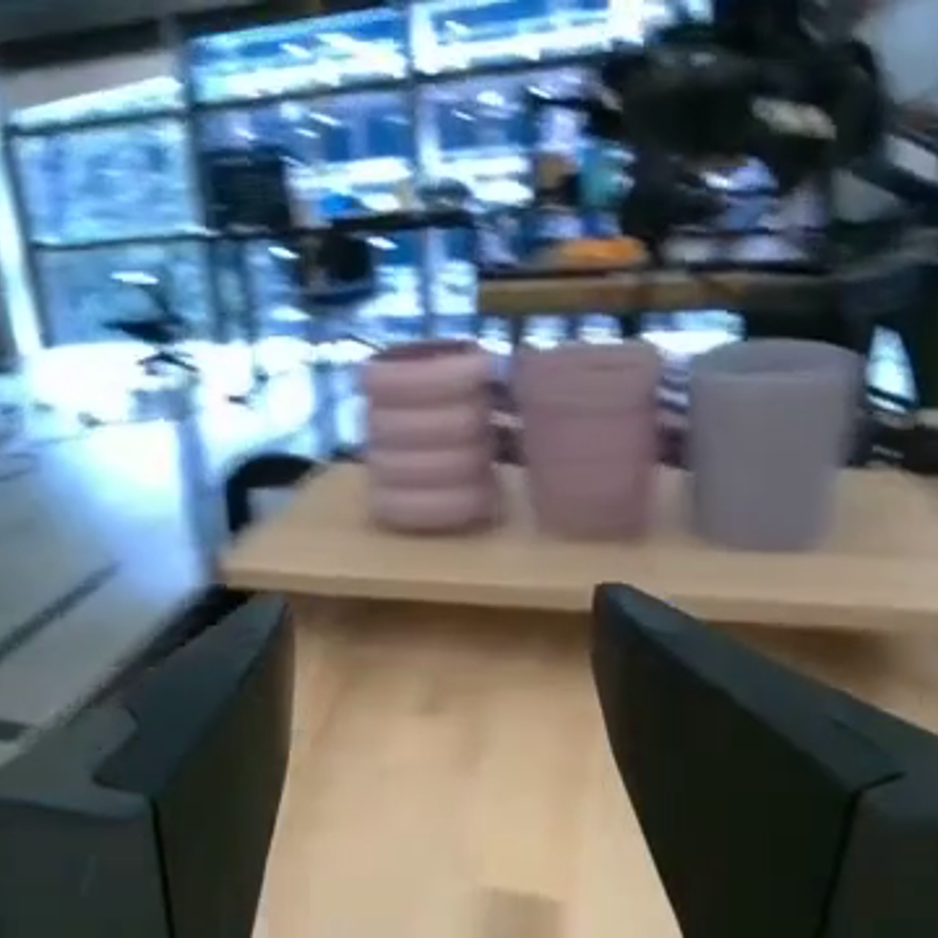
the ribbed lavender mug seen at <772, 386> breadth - 8.0 cm
